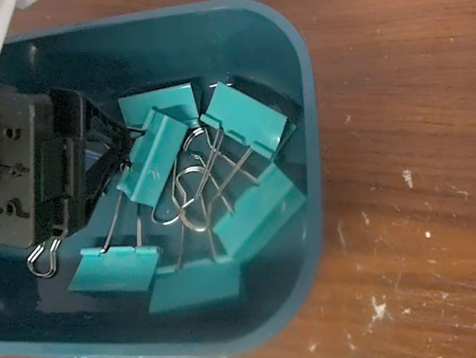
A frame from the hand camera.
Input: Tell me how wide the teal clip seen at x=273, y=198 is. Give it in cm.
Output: It measures about 2.9 cm.
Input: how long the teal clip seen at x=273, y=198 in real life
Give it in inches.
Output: 2.0 in or so.
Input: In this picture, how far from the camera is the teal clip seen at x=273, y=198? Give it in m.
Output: It's 0.273 m away.
